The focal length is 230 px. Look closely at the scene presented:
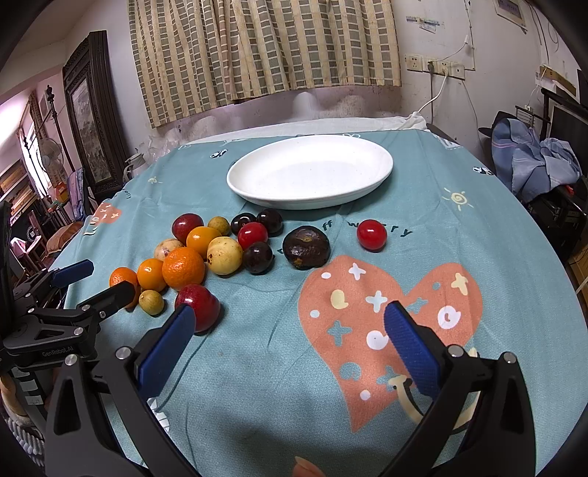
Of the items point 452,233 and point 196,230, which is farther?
point 196,230

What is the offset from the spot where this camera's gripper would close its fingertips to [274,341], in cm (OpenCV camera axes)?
(-1.3, 3.7, 2.3)

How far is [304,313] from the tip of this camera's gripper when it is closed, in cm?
4.2

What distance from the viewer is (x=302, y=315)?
16.5 cm

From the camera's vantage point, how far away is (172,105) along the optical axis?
3.331ft

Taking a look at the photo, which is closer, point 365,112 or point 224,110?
point 365,112

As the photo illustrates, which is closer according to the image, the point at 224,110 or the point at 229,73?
the point at 229,73

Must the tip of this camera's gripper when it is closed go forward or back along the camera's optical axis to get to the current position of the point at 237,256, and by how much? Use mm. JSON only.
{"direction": "forward", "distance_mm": 81}

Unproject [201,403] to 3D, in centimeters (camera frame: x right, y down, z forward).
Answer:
(-6.3, 11.5, 11.8)

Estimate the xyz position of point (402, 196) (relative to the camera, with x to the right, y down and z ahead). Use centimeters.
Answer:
(14.2, -5.5, 26.0)

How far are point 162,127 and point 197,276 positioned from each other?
1.500 metres

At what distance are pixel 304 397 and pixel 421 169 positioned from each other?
13.18 inches

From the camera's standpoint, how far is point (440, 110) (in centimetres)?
83.5

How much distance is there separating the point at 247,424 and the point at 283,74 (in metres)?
1.148

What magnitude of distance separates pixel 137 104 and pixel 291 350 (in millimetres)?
1781

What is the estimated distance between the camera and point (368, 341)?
0.140m

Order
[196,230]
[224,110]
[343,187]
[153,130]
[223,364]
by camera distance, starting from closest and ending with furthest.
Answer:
1. [223,364]
2. [196,230]
3. [343,187]
4. [224,110]
5. [153,130]

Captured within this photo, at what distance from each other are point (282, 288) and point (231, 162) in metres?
0.374

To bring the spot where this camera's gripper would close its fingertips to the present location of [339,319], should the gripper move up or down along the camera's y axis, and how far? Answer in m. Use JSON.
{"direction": "down", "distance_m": 0.023}

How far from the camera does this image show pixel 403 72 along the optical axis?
781 mm

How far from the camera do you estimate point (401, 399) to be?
10.1cm

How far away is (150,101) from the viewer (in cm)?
101.7

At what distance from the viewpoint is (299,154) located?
1.362 feet

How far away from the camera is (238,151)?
52.6 centimetres

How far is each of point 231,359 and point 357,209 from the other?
211 mm

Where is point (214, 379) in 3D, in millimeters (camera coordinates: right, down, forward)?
(-55, 101, 132)

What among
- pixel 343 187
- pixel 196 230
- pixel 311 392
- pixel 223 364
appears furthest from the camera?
pixel 343 187
